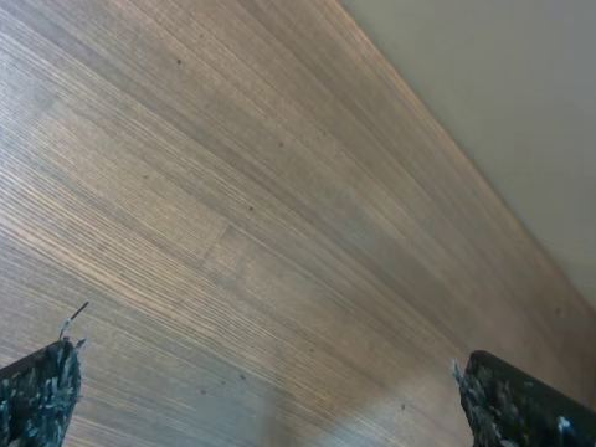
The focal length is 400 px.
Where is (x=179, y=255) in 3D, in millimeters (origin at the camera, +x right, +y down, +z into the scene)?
(-98, 26, 328)

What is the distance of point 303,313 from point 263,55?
0.254 m

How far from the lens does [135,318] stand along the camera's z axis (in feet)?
1.000

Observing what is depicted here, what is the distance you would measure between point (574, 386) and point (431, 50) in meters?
0.641

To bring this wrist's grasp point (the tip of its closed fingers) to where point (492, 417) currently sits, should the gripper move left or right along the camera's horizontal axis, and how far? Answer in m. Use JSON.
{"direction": "right", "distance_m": 0.047}

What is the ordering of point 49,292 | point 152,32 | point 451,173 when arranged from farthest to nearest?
1. point 451,173
2. point 152,32
3. point 49,292

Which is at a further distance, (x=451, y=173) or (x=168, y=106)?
(x=451, y=173)

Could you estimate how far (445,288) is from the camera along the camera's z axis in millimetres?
527

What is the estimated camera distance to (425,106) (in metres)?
0.522

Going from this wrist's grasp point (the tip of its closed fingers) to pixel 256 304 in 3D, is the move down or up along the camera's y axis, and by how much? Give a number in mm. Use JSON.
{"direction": "down", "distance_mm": 40}

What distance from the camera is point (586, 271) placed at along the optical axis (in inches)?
26.90

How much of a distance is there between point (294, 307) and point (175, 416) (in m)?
0.141

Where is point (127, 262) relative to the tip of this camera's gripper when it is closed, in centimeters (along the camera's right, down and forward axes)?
(-12.6, -0.4, 20.9)

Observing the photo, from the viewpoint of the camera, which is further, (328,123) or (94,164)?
(328,123)

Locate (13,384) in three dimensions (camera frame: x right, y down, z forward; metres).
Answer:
(-0.052, 0.029, 0.070)

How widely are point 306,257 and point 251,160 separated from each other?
0.109m

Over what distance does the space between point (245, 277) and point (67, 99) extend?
0.200 metres

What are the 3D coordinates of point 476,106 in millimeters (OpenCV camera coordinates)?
(214, -141, 495)

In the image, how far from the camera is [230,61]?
36.5cm

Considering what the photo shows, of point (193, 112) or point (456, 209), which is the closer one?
point (193, 112)

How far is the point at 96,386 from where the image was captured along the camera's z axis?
28.6 centimetres

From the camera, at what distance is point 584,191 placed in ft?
1.766

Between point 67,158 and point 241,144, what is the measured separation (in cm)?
14.5

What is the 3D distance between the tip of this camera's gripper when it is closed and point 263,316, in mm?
282

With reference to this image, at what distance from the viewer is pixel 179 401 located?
1.055 feet

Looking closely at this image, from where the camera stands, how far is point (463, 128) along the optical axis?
53.4 cm

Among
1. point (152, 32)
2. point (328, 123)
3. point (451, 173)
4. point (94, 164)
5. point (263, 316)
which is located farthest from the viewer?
point (451, 173)
